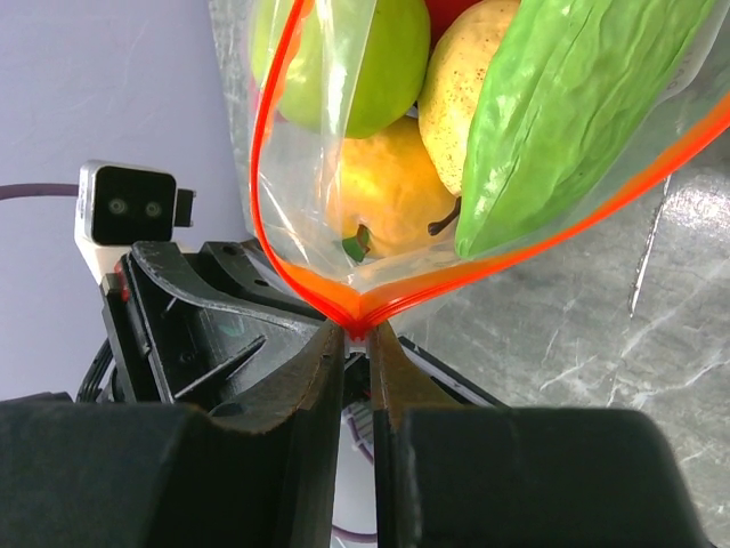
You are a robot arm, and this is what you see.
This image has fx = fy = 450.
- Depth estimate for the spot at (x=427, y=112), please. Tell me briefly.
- Relative to the camera, the spot at (x=427, y=112) sits at a depth of 192 millimeters.
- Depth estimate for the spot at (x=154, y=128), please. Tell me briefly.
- Relative to the camera, the spot at (x=154, y=128) sits at a depth of 539 millimeters.
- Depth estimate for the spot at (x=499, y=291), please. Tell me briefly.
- Relative to the camera, the spot at (x=499, y=291) sits at a depth of 290 millimeters.
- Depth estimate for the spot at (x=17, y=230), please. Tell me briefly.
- Relative to the camera, the spot at (x=17, y=230) sits at a depth of 493 millimeters.
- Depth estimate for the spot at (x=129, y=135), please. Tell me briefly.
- Relative to the camera, the spot at (x=129, y=135) sits at a depth of 526 millimeters.
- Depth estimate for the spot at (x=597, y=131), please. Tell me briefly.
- Relative to the camera, the spot at (x=597, y=131) sits at a depth of 132 millimeters.
